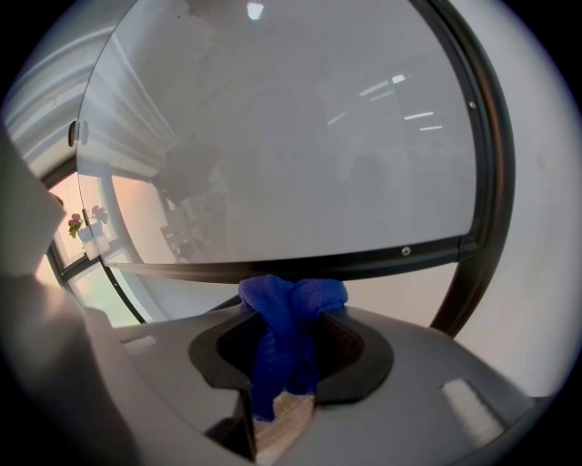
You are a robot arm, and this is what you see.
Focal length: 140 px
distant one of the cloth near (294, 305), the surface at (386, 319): The cloth near (294, 305).
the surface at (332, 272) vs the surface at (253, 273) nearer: The surface at (332, 272).
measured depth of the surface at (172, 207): 9.0cm.
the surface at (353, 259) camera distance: 7.7cm.
